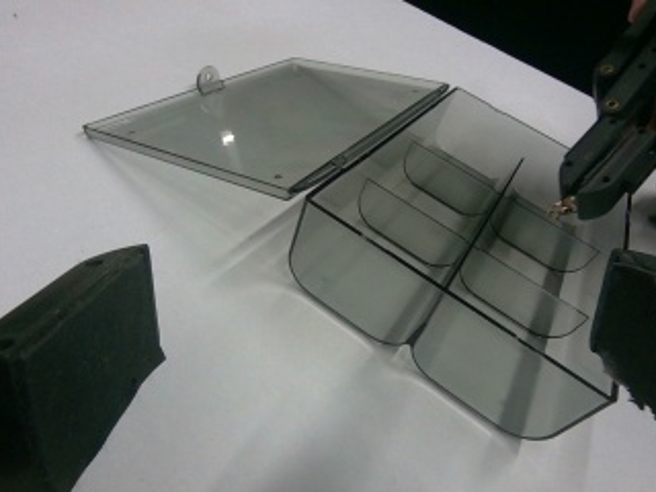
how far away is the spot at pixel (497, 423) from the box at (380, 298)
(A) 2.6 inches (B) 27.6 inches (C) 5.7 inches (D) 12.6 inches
A
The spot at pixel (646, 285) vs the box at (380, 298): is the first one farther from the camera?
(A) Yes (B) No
B
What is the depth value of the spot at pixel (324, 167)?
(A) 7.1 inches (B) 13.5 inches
A
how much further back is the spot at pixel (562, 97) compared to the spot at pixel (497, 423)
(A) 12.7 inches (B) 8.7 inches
A
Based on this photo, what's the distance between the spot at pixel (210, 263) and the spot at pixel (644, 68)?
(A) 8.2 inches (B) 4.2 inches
A
